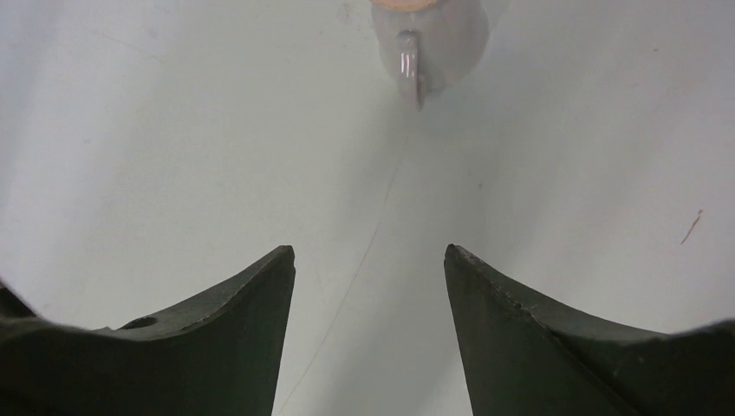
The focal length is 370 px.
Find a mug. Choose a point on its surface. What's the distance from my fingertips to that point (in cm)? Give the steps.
Where the fingertips would meet: pixel (369, 252), depth ≈ 14.9 cm
Mug: pixel (431, 39), depth ≈ 23.8 cm
Forward = object depth - fingertip depth = 23.8 - 14.9 = 8.9 cm
Right of the fingertips ≈ 3.9 cm
Down from the fingertips ≈ -12.6 cm
Distance = sqrt(forward^2 + right^2 + down^2) = sqrt(8.9^2 + 3.9^2 + (-12.6)^2) = 15.9 cm
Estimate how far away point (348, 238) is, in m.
0.31
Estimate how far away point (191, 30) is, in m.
0.37
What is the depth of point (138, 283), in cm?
37.1
